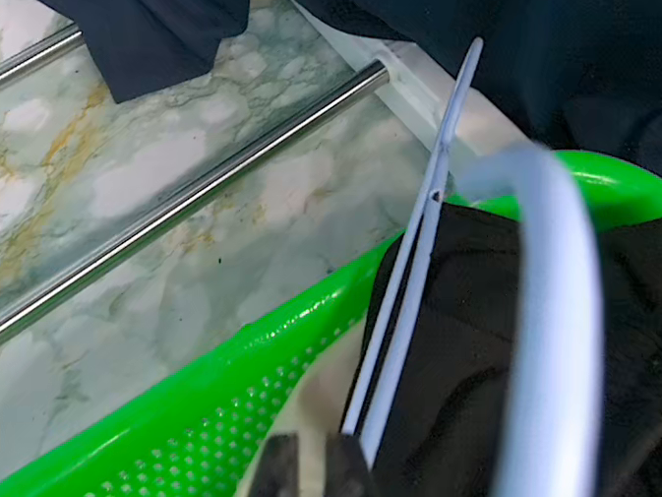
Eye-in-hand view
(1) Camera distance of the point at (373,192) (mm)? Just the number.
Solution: 420
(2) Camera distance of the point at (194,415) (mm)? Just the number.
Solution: 287
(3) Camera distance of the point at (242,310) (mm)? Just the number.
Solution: 398
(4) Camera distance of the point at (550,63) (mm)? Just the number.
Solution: 333
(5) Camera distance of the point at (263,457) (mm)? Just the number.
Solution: 95
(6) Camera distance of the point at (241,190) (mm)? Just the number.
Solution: 428
